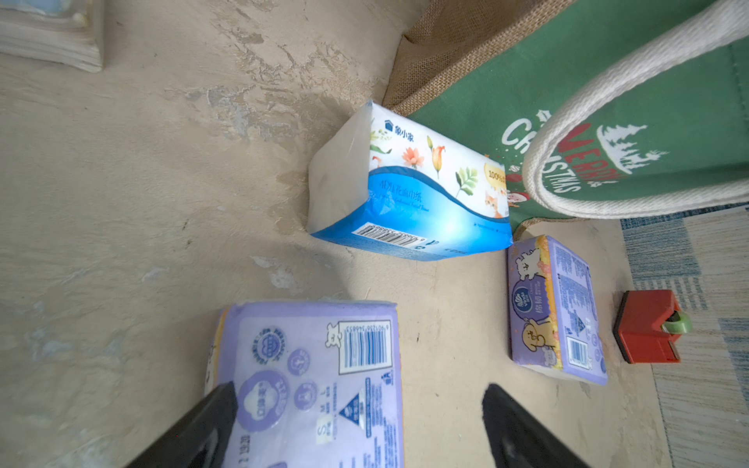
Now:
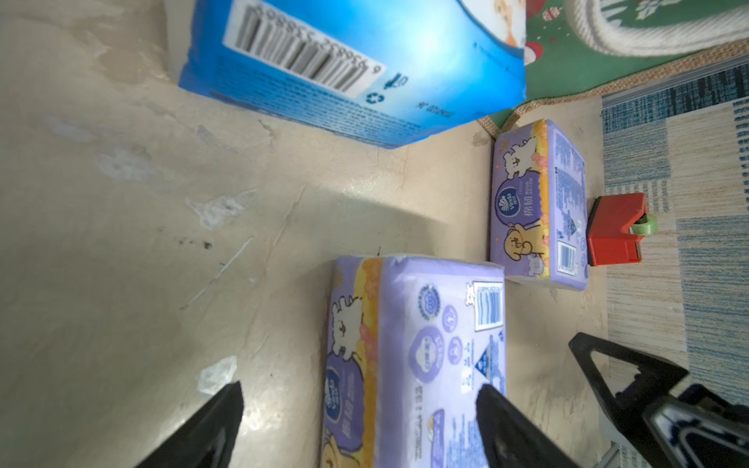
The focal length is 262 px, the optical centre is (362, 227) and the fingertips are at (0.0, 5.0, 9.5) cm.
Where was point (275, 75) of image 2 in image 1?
[370, 240]
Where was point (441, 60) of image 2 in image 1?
[456, 234]
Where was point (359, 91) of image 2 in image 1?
[411, 245]
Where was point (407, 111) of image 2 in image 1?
[438, 251]
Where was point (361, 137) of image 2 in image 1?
[407, 258]
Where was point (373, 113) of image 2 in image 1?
[417, 251]
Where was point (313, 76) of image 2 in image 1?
[389, 241]
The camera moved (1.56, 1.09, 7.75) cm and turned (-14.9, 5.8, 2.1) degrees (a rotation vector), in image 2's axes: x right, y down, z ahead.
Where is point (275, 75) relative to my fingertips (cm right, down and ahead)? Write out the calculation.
Match in image 1: (370, 240)
Lens distortion: small, but non-square pixels can throw off triangulation
Depth ≈ 8.8 cm
Right of the camera ≈ -2.9 cm
Down from the camera ≈ -4.8 cm
From the fingertips = (right, down, depth) − fingertips = (-2.9, -4.8, 8.8) − (0.0, 5.0, 9.5) = (-2.9, -9.8, -0.7) cm
If I closed now, would that point be between the fingertips? no
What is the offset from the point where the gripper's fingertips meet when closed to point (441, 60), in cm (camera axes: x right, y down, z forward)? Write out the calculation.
Match in image 1: (456, 234)
Lens distortion: small, but non-square pixels can throw off triangulation
Depth ≈ 8.6 cm
Right of the camera ≈ 2.6 cm
Down from the camera ≈ -5.2 cm
From the fingertips = (right, down, depth) − fingertips = (2.6, -5.2, 8.6) − (0.0, 5.0, 9.5) = (2.6, -10.2, -0.9) cm
If I closed now, would that point be between the fingertips? no
